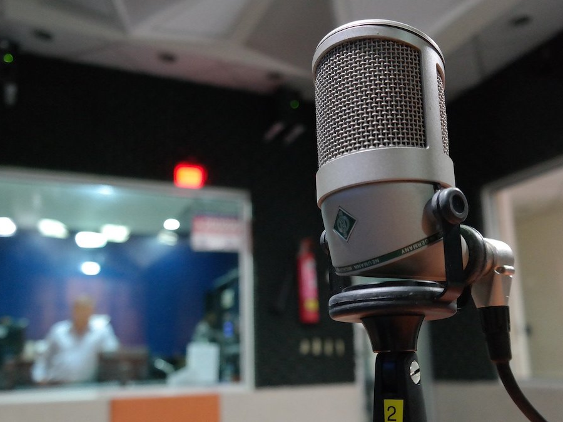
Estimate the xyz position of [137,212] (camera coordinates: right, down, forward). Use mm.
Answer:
(-1176, 15, 4628)

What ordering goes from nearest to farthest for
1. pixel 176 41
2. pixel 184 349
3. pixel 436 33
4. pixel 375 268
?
pixel 375 268
pixel 436 33
pixel 176 41
pixel 184 349

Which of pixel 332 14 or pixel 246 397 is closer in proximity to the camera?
pixel 332 14

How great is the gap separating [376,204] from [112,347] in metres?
4.17

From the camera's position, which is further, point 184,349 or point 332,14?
point 184,349

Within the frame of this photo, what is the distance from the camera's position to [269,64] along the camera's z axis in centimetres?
373

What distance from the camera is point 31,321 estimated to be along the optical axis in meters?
5.65

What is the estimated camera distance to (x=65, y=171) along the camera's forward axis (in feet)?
12.0

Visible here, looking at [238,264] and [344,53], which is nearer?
[344,53]

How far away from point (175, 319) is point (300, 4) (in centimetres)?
379

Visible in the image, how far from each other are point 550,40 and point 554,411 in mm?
2195

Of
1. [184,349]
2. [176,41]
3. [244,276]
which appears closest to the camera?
[176,41]

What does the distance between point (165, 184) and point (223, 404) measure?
1.52 meters

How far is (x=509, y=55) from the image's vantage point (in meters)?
3.75

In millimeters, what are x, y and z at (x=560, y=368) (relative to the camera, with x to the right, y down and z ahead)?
(1906, 1079, 3937)

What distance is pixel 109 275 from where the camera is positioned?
6.03 meters

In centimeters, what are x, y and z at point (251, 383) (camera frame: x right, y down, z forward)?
(-21, 118, 389)

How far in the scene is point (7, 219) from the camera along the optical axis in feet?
15.5

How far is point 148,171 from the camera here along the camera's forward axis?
388 centimetres

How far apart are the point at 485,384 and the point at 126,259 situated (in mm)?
3819

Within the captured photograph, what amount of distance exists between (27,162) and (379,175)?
3.49 m

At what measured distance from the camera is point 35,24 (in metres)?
3.25

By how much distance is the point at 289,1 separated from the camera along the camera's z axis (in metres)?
3.03
